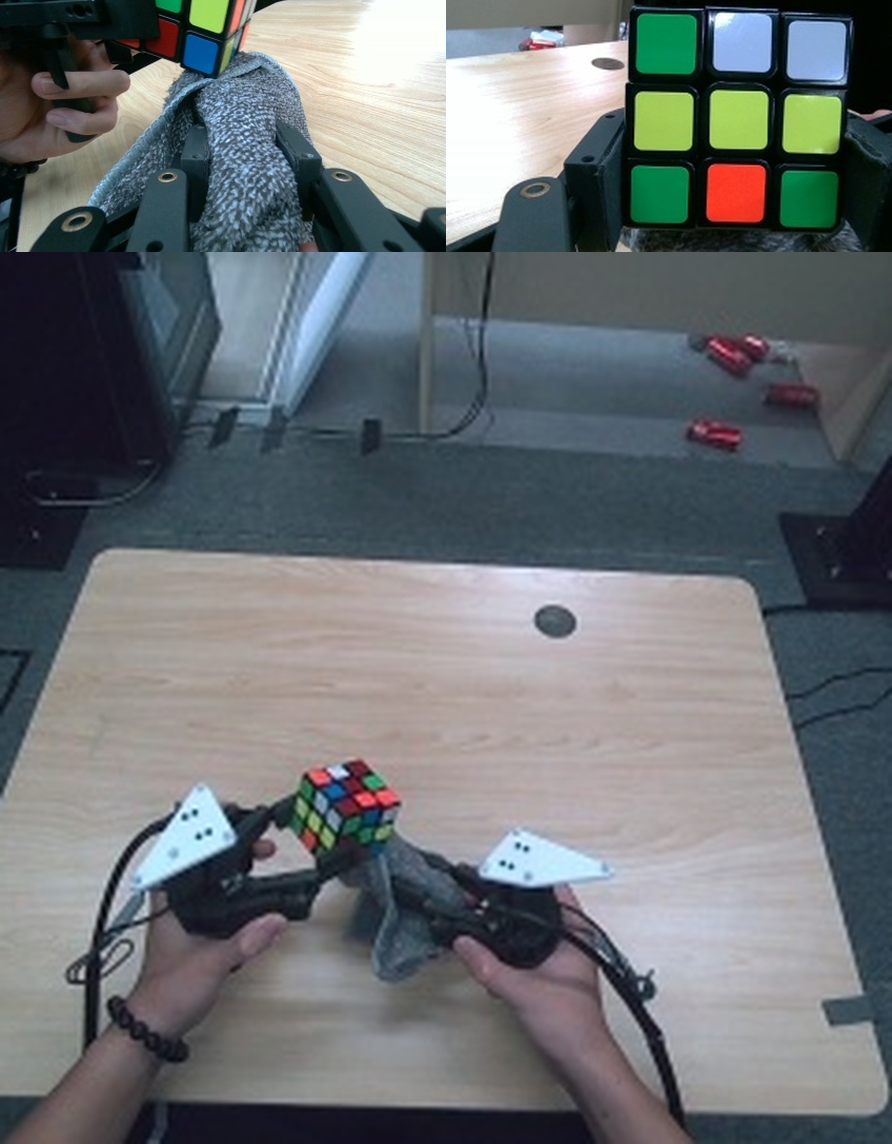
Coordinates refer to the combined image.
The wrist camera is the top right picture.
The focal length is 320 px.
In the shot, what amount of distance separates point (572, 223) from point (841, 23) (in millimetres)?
83

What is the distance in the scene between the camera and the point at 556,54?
48.4 cm

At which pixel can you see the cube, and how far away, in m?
[738,119], 0.083 m

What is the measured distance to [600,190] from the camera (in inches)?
2.86

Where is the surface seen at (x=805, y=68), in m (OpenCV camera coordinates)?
(0.036, -0.015, 0.080)

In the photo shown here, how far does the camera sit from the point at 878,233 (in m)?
0.07

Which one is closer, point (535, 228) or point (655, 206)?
point (535, 228)

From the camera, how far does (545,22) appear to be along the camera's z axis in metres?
1.64

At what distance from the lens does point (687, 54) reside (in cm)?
8.3

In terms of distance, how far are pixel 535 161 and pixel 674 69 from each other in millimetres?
223

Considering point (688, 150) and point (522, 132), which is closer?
point (688, 150)

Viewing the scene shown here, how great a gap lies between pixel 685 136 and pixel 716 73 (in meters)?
0.02

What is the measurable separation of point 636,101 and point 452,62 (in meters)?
0.41

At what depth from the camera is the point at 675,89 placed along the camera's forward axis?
8.4 centimetres

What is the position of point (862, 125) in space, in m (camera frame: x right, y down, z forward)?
(0.056, 0.000, 0.086)

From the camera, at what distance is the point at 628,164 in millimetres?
87

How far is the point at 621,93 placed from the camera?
1.331 feet

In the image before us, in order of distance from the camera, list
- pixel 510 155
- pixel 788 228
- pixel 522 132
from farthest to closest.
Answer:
pixel 522 132 → pixel 510 155 → pixel 788 228
